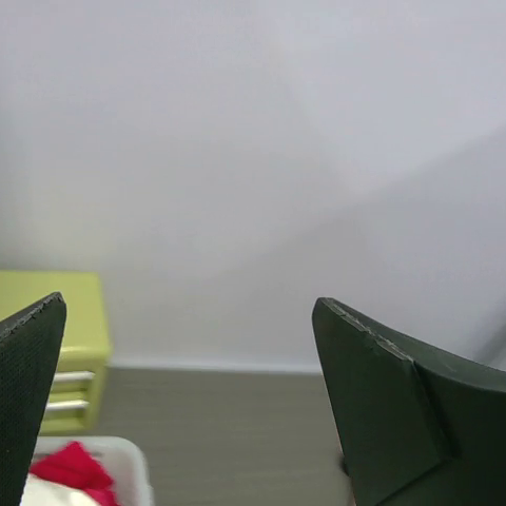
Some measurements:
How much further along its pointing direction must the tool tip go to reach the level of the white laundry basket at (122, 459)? 5.0 centimetres
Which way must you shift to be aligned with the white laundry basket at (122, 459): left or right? left
